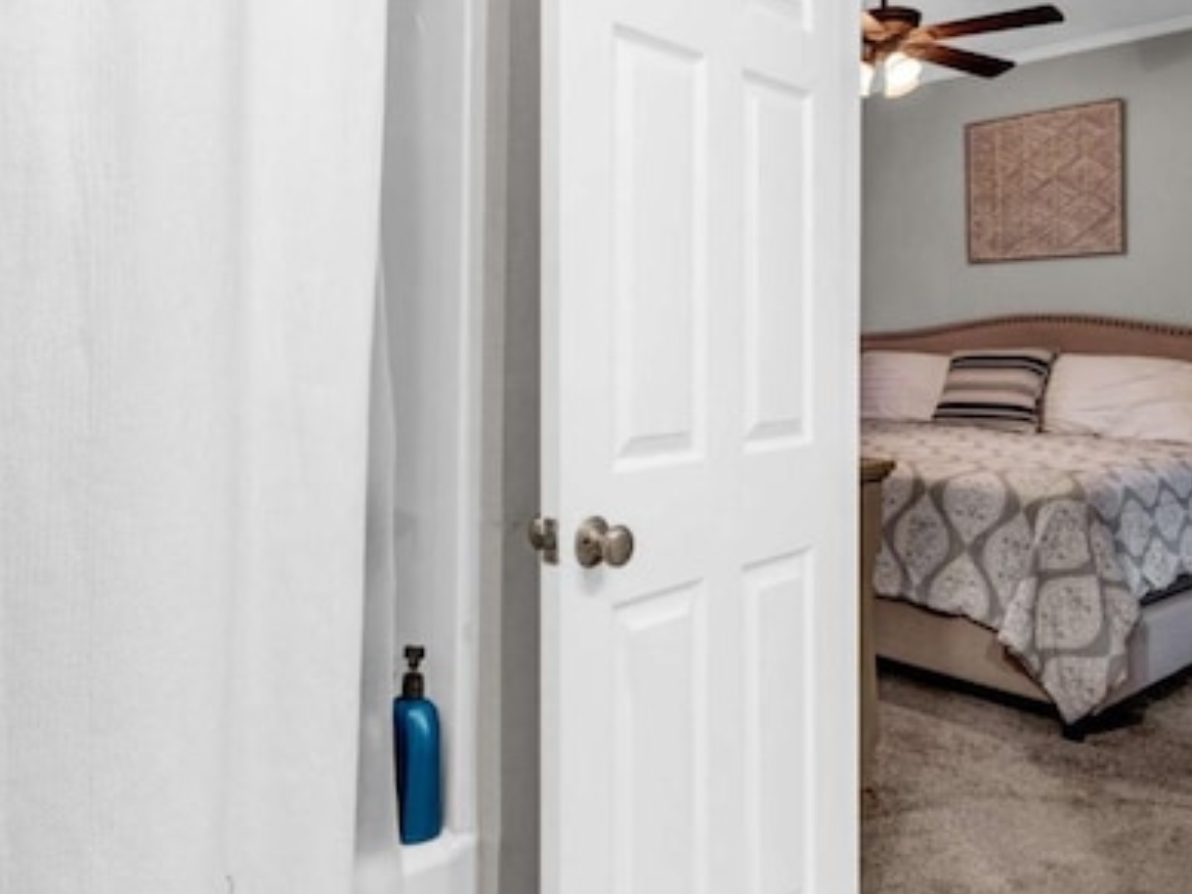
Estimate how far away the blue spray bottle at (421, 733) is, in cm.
149.7
